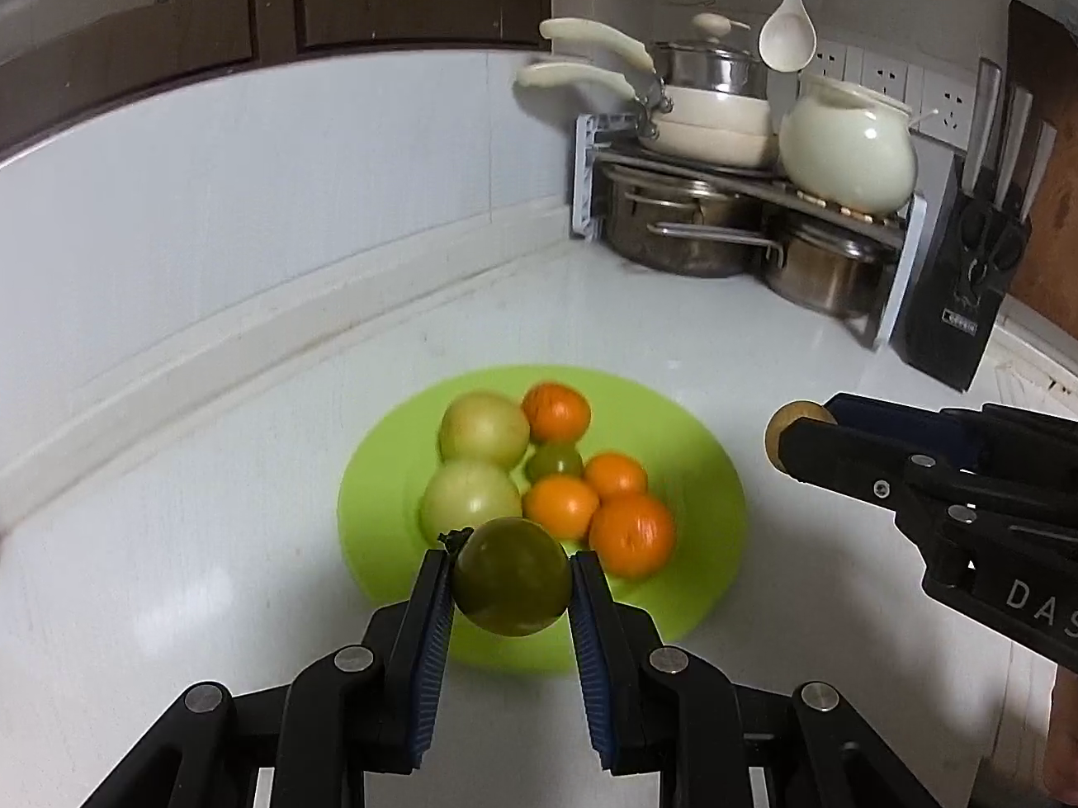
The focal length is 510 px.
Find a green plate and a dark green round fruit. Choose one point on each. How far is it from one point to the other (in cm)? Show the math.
Green plate: at (692, 473), depth ≈ 27.6 cm
Dark green round fruit: at (513, 574), depth ≈ 10.3 cm
Gap in the image plane ≈ 10.3 cm
Depth gap = 27.6 - 10.3 = 17.3 cm
Distance = √(gap in the image plane² + depth gap²) = √(10.3² + 17.3²) = 20.1 cm
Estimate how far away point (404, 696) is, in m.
0.069
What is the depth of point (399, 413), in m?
0.310
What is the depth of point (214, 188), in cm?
29.8
